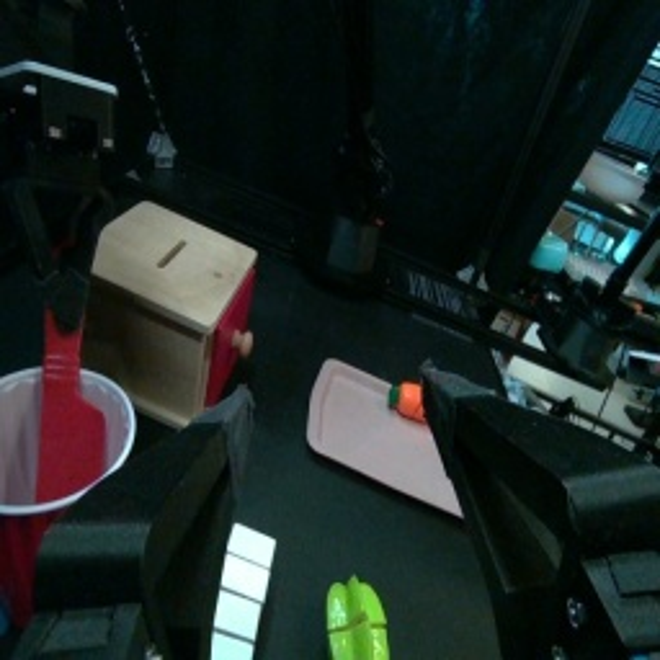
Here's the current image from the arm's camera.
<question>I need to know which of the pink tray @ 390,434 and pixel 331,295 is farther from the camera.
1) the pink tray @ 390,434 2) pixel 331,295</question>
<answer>2</answer>
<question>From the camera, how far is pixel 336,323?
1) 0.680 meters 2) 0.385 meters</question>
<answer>1</answer>
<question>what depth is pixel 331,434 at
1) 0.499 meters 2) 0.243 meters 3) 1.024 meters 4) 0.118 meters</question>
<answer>1</answer>
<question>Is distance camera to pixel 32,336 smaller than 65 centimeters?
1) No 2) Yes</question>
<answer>2</answer>
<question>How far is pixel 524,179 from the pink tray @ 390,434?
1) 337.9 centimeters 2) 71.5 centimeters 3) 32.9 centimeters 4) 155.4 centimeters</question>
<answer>2</answer>
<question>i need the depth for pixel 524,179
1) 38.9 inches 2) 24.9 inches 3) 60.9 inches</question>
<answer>1</answer>
